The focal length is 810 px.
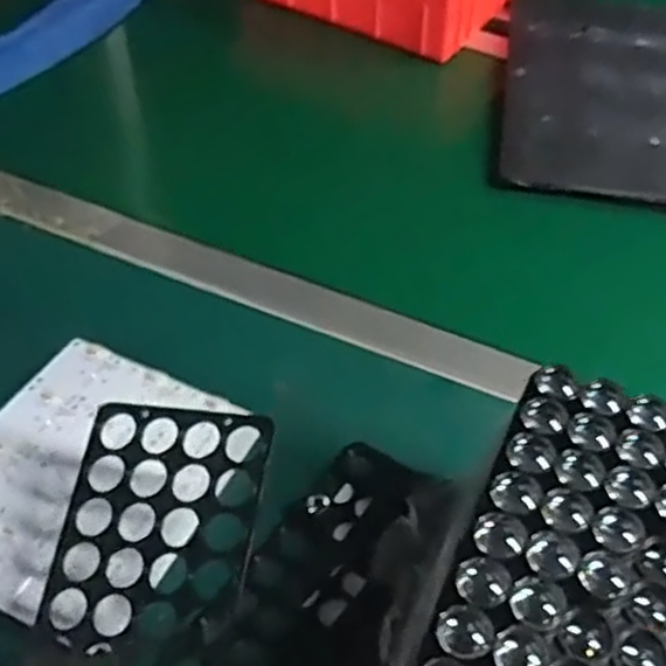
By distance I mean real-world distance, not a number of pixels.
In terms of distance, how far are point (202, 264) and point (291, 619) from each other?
316 millimetres

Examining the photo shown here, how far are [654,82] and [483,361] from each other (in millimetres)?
420

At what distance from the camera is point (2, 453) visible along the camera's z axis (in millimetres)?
521

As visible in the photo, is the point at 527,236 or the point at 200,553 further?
the point at 527,236

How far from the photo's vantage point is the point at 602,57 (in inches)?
33.66

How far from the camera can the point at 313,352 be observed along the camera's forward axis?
1.967 ft

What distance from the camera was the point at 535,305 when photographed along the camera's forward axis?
0.67 meters

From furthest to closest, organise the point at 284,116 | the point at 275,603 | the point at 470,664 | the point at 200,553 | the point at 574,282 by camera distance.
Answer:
the point at 284,116 > the point at 574,282 > the point at 275,603 > the point at 200,553 > the point at 470,664

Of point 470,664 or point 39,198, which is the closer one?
point 470,664

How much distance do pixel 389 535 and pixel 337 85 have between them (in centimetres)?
65.3

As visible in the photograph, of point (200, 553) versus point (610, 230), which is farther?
point (610, 230)

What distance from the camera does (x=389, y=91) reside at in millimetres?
924

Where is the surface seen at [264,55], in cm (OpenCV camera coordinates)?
(-7.1, -31.0, 98.9)

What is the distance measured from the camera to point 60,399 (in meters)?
0.55

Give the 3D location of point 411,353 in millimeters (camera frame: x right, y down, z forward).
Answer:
(61, 18, 605)

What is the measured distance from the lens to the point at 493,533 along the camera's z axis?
34.0cm

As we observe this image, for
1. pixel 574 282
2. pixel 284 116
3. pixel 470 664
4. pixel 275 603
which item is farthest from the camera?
pixel 284 116

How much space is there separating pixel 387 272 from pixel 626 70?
1.122 ft

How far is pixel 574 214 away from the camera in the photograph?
2.275ft

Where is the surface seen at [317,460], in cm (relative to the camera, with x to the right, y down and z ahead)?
(-0.8, 8.9, 54.7)

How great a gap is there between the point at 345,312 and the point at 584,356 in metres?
0.20

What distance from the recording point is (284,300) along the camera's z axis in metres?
0.65
